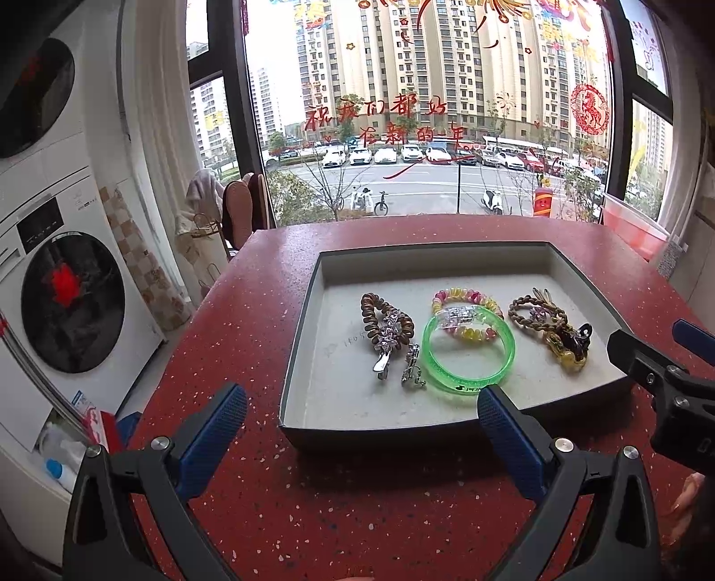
The image puts the surface at (276, 461) at a depth of 15.6 cm.
The estimated depth of the surface at (221, 447) from the camera is 8.3 cm.
The camera is separated from the surface at (129, 226) by 85.2 cm.
The distance between the lens and the surface at (489, 390) is 9.8 cm.
In the real scene, the surface at (433, 233) and the surface at (489, 390) are separated by 33.6 cm, point to point.
The real-world distance between the surface at (276, 461) and the surface at (221, 447) is approximately 9.0 cm.
From the surface at (129, 226) to the surface at (206, 322) it is 107.3 cm.
In camera coordinates, the surface at (433, 233) has a depth of 39.6 cm.
